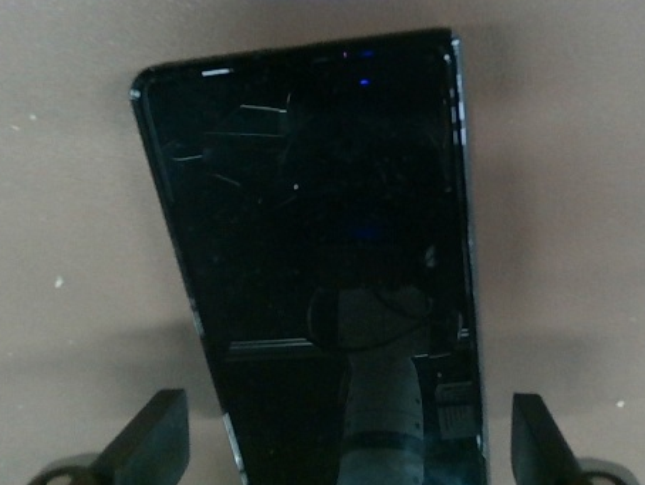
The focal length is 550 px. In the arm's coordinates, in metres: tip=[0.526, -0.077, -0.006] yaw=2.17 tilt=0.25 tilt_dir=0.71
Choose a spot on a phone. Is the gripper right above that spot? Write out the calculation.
Phone: pixel (324, 290)
Spot straight below the gripper: (355, 405)
Offset right in the image ≈ -0.005 m
Offset up in the image ≈ 0.052 m
Image right, in the arm's axes = (cos(yaw), sin(yaw)) = (cos(2.17), sin(2.17)) = (-0.564, 0.826)
Image up, in the arm's axes = (-sin(yaw), cos(yaw)) = (-0.826, -0.564)
Move = offset right × image right + offset up × image up = -0.005 × (-0.564, 0.826) + 0.052 × (-0.826, -0.564) = (-0.040, -0.033) m
Goal = tip + move = (0.526, -0.077) + (-0.040, -0.033) = (0.486, -0.110) m
Distance to move = √((-0.040)² + (-0.033)²) = 0.052 m
Lined up (within 0.02 m)? 0.052 ≥ 0.02, so no
